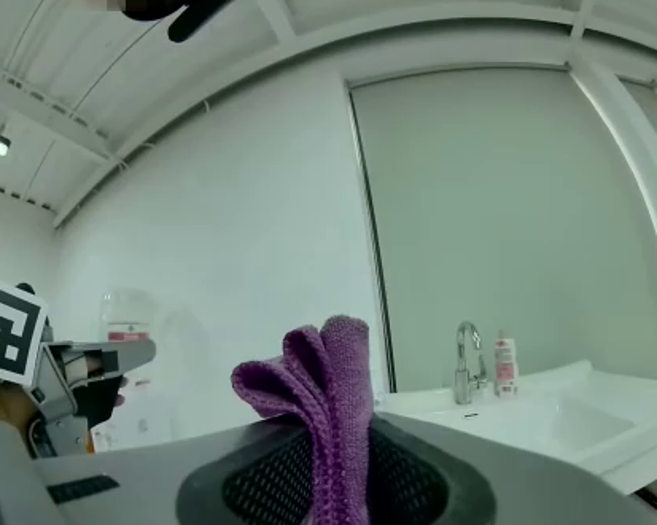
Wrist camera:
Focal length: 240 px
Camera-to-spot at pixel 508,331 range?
The z-distance from the camera to the spot at pixel 508,331 is 794 millimeters.

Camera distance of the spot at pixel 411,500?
The depth at the spot at pixel 411,500 is 52 millimeters.

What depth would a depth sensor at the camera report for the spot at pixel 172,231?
By my estimate, the spot at pixel 172,231 is 1308 millimeters from the camera.

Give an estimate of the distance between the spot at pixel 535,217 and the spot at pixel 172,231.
The distance of the spot at pixel 535,217 from the spot at pixel 172,231 is about 1887 millimeters.

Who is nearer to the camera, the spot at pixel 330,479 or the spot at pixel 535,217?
When the spot at pixel 330,479 and the spot at pixel 535,217 are compared by distance to the camera, the closer is the spot at pixel 330,479.

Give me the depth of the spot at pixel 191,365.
The spot at pixel 191,365 lies at roughly 1028 millimeters from the camera.

